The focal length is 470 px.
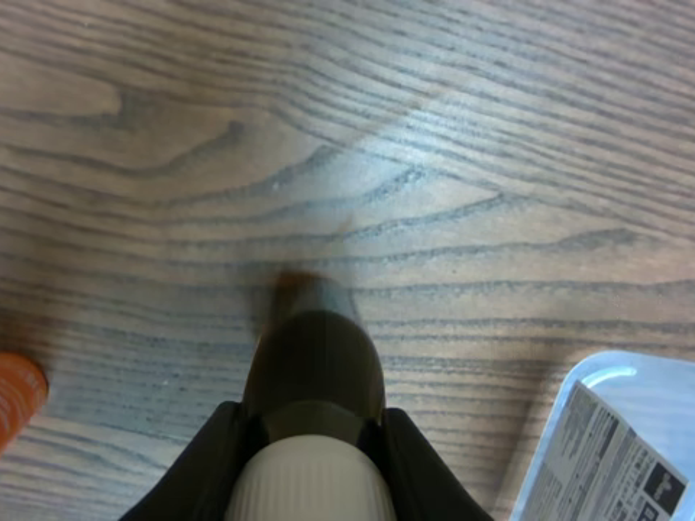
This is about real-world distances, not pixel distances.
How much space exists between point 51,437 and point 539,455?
189 millimetres

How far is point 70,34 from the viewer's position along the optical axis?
0.14 metres

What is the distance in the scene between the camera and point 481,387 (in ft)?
0.61

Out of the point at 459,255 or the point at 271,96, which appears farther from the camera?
the point at 459,255

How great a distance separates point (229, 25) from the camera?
14.4 cm

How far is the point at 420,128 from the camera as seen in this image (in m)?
0.16

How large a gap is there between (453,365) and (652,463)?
0.07 m

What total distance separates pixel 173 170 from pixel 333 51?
0.212 feet

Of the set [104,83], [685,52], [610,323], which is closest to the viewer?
[104,83]

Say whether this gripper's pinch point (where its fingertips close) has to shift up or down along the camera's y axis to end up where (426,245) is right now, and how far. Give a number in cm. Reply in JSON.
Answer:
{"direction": "up", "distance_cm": 3.9}

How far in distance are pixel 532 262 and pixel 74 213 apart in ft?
0.53

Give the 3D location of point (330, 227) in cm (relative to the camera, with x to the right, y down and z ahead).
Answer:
(-0.6, -1.1, 16.3)

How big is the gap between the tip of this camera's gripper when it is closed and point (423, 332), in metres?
0.09

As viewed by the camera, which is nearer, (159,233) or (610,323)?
(159,233)

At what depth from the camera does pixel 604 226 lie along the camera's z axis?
0.18 metres

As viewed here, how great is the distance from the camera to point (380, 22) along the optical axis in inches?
5.90

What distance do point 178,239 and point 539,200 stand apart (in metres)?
0.13

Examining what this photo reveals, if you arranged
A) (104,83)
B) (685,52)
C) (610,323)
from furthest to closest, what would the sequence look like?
(610,323)
(685,52)
(104,83)

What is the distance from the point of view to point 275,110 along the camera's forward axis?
5.96 inches

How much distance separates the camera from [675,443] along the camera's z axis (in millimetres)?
204

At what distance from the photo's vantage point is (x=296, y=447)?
75mm

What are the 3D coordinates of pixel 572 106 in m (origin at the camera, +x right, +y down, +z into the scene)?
(0.076, -0.052, 0.165)

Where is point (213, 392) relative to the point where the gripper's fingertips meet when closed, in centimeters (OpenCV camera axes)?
(-4.2, 1.5, 7.7)

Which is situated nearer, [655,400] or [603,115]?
[603,115]

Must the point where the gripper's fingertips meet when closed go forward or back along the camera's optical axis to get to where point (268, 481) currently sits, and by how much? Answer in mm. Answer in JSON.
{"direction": "back", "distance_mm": 25}

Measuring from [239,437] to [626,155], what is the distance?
0.531 ft

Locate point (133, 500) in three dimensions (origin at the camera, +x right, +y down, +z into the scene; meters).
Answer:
(-0.084, 0.094, 0.178)
